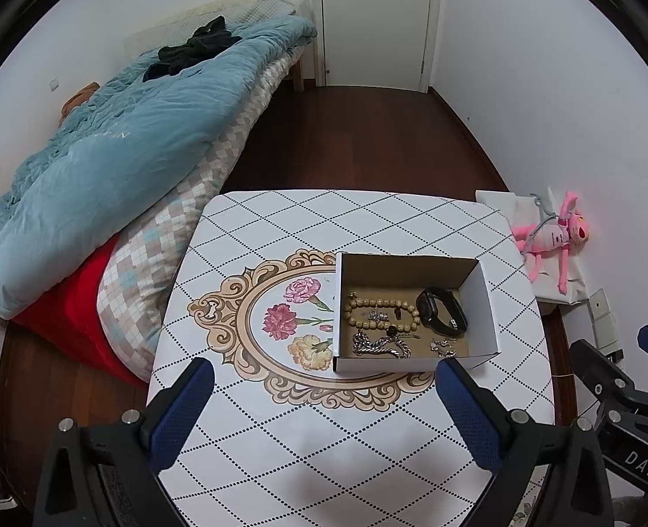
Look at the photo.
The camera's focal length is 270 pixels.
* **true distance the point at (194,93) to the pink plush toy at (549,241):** 41.4 inches.
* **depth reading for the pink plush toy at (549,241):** 24.4 inches.
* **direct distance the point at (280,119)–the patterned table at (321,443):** 67.4 inches.
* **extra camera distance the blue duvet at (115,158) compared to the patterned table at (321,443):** 3.2 inches.
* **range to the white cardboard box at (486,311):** 10.2 inches.
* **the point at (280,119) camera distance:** 59.7 inches.
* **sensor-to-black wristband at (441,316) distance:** 12.6 inches.
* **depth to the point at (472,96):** 46.4 inches.
